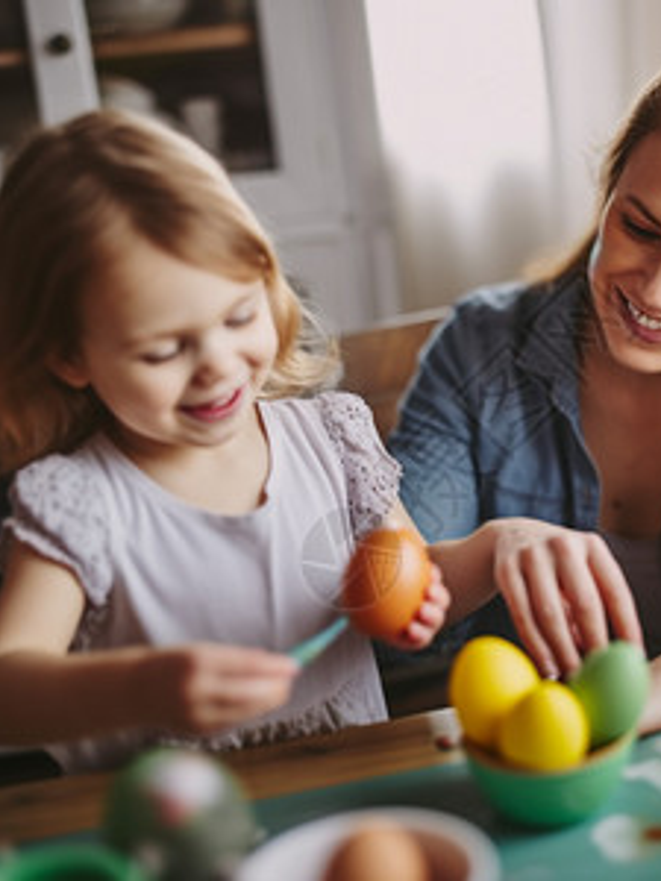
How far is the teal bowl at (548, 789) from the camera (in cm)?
70.4
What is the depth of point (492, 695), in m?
0.740
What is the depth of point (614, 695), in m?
0.727
